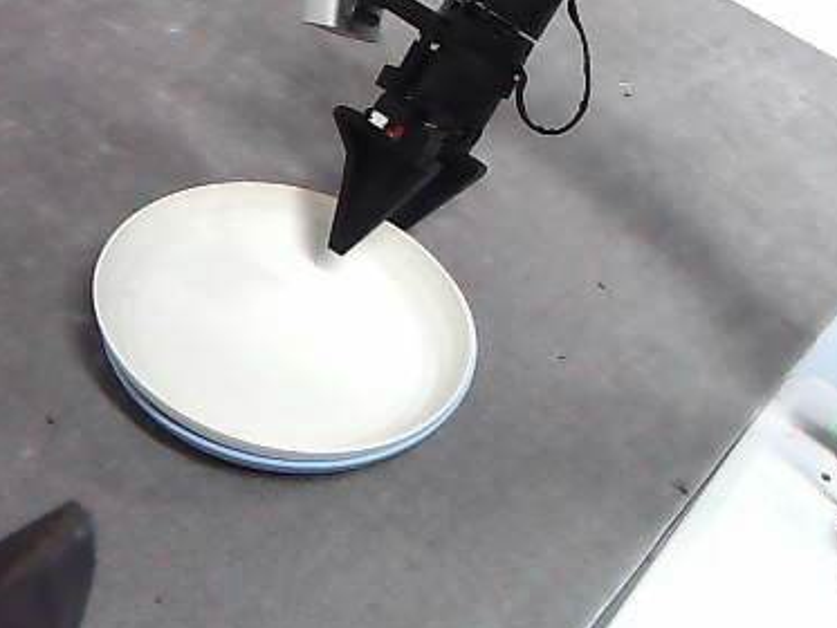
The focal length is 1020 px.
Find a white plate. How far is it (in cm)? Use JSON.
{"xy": [286, 348], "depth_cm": 54.7}
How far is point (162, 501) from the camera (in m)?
0.47
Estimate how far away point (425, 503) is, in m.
0.51
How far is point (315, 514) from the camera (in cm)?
49.2
